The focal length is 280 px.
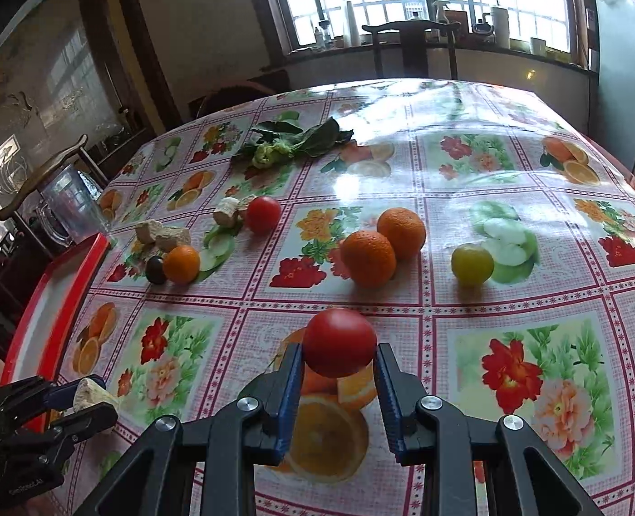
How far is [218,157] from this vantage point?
1.331 feet

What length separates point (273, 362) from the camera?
0.156 metres

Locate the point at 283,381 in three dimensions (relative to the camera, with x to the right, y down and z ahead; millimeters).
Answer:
(-12, 42, 89)

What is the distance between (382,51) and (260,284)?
1.405 metres

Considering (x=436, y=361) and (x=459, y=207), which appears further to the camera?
(x=459, y=207)

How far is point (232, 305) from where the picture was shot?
0.646ft

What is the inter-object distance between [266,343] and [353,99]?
38.7 centimetres

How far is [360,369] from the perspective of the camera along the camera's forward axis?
0.110 metres

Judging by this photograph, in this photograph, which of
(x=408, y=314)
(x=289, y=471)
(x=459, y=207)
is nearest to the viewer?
(x=289, y=471)

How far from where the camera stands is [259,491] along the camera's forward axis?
102mm

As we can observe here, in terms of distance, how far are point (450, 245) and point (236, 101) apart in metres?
1.809

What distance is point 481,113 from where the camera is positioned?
28.7 cm

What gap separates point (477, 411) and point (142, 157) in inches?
25.98

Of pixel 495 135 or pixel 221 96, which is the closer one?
pixel 495 135

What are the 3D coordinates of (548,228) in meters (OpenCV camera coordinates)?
(0.170, -0.026, 0.154)

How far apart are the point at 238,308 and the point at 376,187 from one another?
0.537ft

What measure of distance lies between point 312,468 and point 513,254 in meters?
0.179

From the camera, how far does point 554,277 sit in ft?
0.423

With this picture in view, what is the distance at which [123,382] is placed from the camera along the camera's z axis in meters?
0.168

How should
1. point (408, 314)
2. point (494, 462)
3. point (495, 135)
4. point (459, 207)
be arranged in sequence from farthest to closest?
point (495, 135) → point (459, 207) → point (408, 314) → point (494, 462)

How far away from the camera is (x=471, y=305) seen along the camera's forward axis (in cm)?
14.6

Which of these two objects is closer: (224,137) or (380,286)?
(380,286)

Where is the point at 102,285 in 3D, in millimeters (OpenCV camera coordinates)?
(-276, 28, 278)
